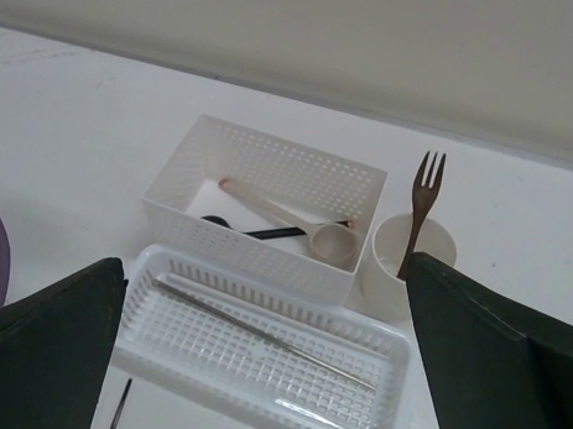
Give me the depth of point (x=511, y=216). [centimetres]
55.9
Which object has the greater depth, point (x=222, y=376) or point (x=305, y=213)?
point (x=305, y=213)
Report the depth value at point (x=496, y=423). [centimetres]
8.9
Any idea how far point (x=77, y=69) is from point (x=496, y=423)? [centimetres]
71.1
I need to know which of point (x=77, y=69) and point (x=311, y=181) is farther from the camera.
point (x=77, y=69)
